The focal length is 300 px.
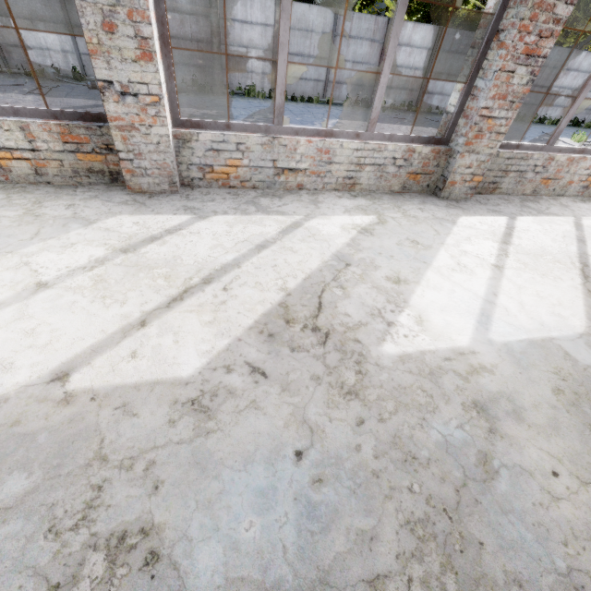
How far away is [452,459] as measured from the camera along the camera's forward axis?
5.74 ft

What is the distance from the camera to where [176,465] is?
61.7 inches

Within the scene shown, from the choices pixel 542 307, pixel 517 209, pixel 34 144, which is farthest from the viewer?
pixel 517 209

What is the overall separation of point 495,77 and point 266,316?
4.13m

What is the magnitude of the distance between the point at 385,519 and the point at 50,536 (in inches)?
61.2

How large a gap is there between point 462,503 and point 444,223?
3452 mm

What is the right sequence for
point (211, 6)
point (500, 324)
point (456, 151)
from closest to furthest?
point (500, 324)
point (456, 151)
point (211, 6)

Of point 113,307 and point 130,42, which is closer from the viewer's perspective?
point 113,307

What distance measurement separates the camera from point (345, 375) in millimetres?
2098

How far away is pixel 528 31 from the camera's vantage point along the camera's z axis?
11.1 feet

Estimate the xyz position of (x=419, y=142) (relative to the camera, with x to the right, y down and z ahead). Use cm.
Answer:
(182, -224, 434)

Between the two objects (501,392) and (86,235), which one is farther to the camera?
(86,235)

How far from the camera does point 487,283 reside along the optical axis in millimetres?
3135

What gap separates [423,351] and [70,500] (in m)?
2.35

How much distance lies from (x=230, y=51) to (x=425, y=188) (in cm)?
1492

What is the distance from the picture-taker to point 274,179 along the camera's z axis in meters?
4.16

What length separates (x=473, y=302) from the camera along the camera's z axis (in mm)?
2867

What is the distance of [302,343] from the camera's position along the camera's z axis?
2268 mm

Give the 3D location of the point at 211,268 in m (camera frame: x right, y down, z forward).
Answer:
(-0.79, -0.26, 2.81)

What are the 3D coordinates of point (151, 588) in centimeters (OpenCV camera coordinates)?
(-60, 122, 123)

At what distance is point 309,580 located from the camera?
1.30 meters

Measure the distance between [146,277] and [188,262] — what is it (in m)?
0.40
